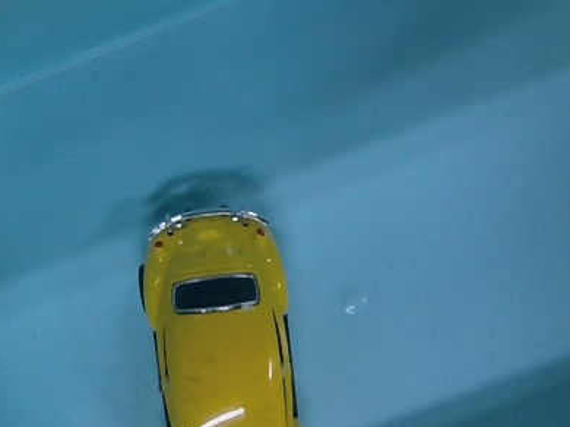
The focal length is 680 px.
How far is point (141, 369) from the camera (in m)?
0.241
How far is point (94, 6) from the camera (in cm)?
18.1
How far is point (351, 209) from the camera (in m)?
0.233
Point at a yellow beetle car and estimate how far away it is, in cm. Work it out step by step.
Position in the image: (211, 277)
Edge pixels: (159, 376), (289, 356)
Size in the image = sqrt((289 - 159)^2 + (376 - 356)^2) = 132 px
Physical size ≈ 4.1 cm
Depth = focal length * physical size / size in the image = 680 * 4.1 / 132 = 21.1 cm
